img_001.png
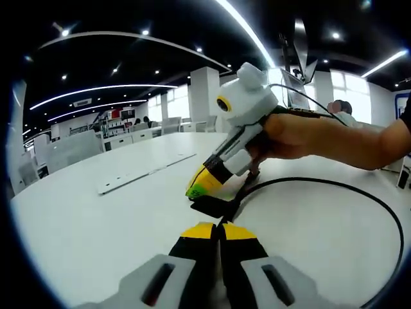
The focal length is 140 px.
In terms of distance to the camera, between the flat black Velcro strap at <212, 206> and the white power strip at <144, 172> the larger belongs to the white power strip.
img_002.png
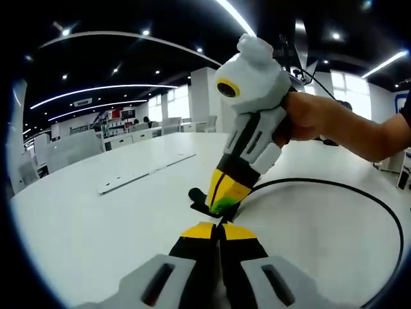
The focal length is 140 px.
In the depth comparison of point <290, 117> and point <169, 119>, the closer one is point <290, 117>.
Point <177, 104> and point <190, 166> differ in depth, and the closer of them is point <190, 166>.
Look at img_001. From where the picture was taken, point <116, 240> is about 10 cm away.
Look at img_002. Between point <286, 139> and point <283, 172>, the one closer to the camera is point <286, 139>.
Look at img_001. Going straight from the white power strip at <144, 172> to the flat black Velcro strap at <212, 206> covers 20 cm.
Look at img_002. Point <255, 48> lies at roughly 9 cm from the camera.
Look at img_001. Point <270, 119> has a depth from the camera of 16 cm.
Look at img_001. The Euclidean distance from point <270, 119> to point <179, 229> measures 17 cm.
